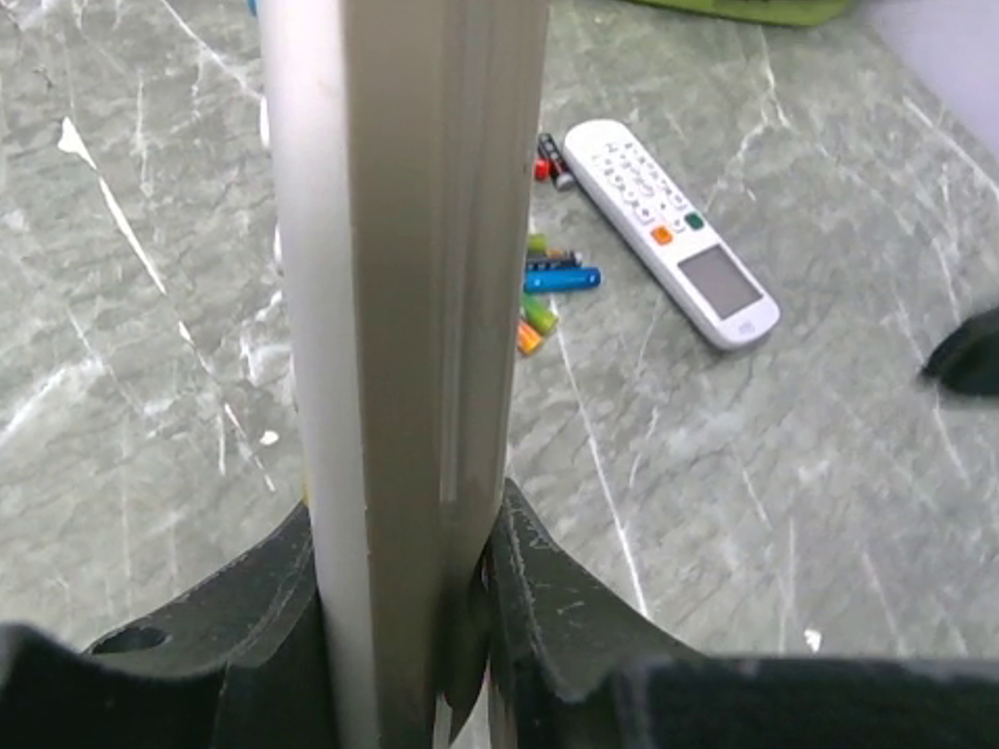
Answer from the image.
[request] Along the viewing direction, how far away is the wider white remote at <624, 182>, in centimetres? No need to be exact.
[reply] about 42cm
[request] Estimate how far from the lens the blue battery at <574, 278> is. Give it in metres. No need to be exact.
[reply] about 0.40m
